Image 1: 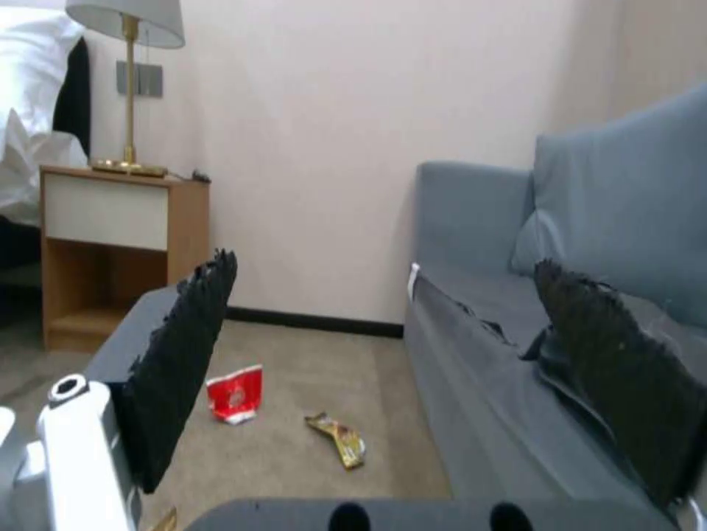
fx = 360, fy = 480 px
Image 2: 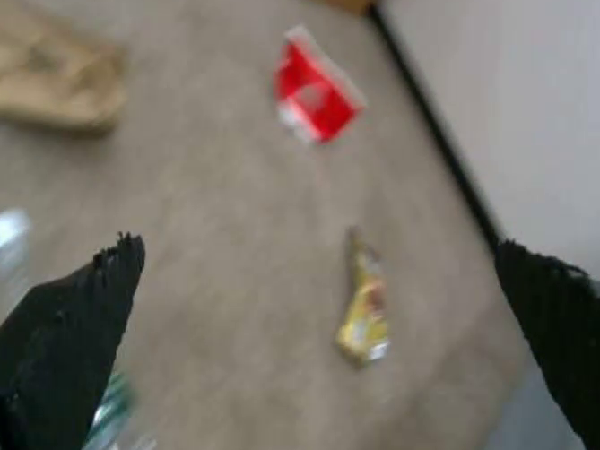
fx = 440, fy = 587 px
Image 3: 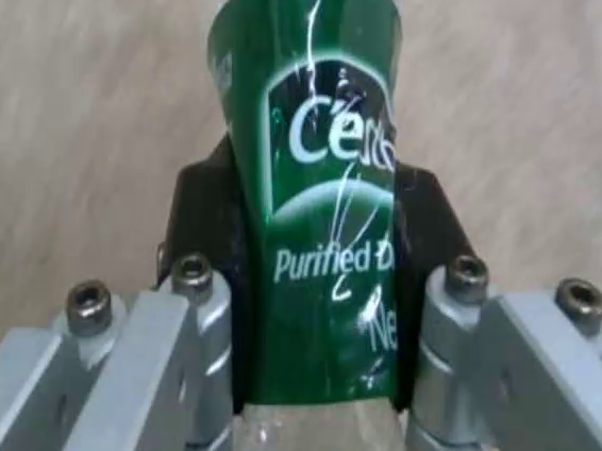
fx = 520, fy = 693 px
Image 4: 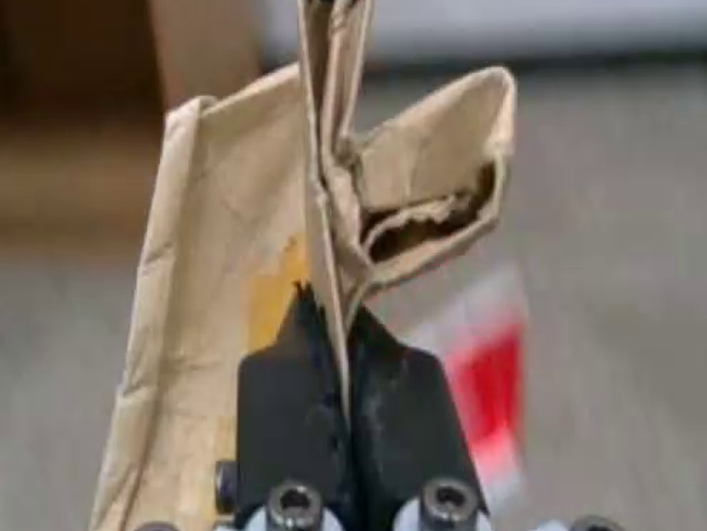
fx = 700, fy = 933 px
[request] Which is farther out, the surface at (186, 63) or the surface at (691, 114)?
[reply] the surface at (691, 114)
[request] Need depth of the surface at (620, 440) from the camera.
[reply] about 0.6 m
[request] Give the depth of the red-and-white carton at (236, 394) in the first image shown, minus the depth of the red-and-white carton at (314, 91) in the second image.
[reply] 0.2 m
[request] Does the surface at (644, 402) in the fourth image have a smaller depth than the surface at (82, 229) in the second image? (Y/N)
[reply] N
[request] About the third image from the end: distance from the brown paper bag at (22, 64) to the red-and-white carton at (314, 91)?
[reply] about 0.5 m
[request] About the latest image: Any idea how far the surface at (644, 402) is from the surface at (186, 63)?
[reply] about 0.5 m
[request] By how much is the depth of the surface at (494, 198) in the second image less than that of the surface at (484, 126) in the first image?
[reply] 0.3 m
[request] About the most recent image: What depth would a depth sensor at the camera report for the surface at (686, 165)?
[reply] about 0.9 m
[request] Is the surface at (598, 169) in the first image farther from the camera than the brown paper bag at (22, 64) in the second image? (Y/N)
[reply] Y
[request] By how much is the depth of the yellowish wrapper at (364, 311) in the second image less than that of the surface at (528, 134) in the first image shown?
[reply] 0.9 m
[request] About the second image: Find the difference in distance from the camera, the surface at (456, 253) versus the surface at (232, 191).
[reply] about 0.4 m
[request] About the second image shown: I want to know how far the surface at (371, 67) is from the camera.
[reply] about 1.2 m
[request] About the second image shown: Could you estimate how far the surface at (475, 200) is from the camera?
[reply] about 1.2 m
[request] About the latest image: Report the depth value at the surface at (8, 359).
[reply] about 0.8 m
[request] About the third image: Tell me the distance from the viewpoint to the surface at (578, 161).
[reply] about 0.4 m
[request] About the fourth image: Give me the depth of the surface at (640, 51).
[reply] about 1.0 m
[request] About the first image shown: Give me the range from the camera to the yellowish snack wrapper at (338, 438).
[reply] about 0.9 m
